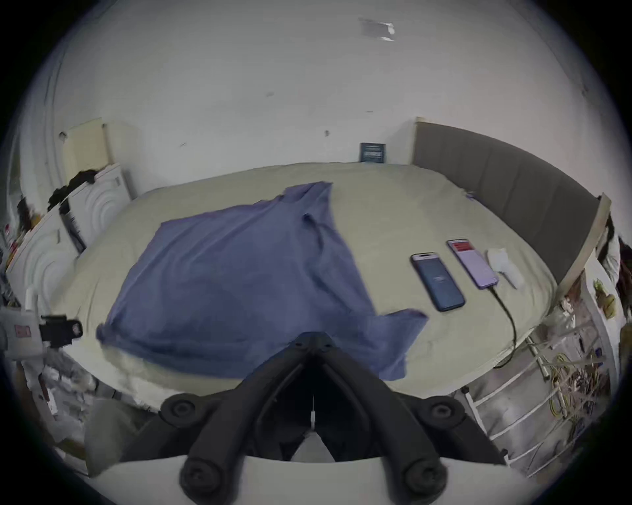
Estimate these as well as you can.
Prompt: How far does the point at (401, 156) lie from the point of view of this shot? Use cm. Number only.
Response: 111.7

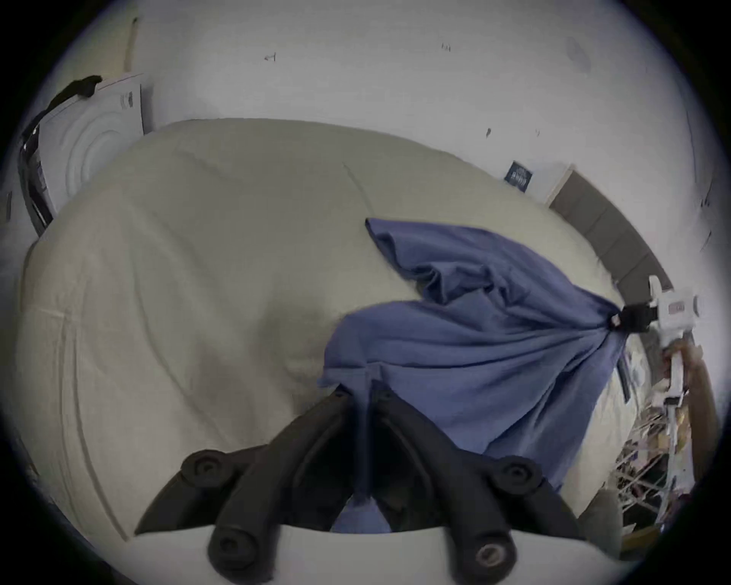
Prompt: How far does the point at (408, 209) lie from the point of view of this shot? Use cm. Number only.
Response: 29.9

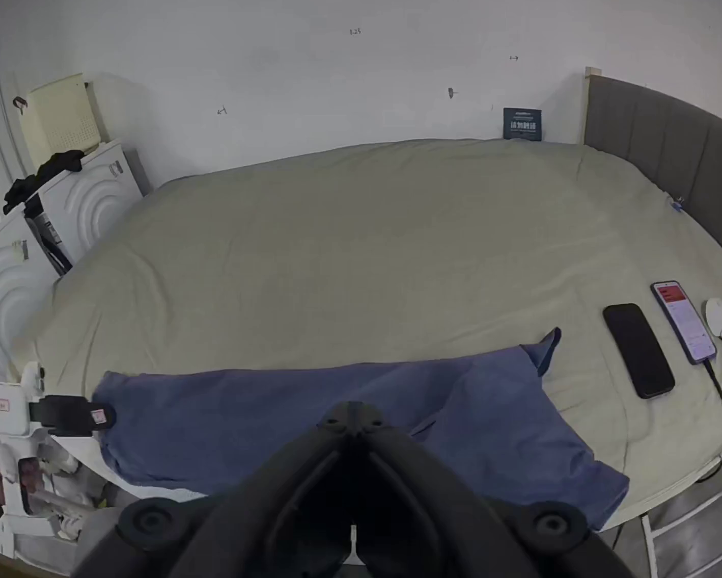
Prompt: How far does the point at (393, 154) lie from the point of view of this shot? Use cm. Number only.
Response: 89.6

